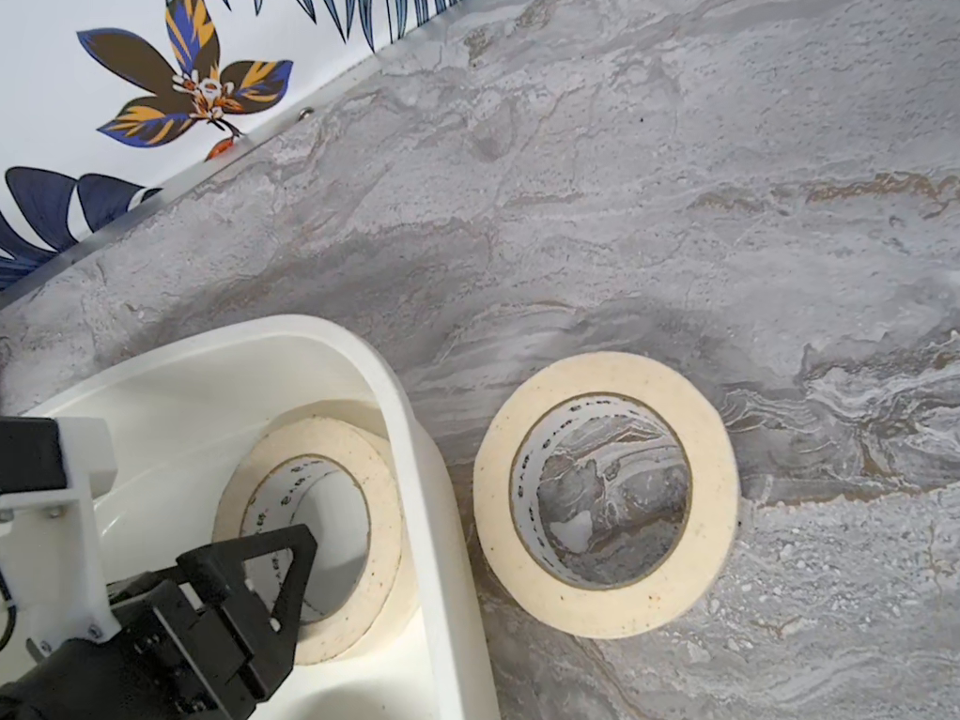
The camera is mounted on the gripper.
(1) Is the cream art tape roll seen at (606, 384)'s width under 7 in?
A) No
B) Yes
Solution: B) Yes
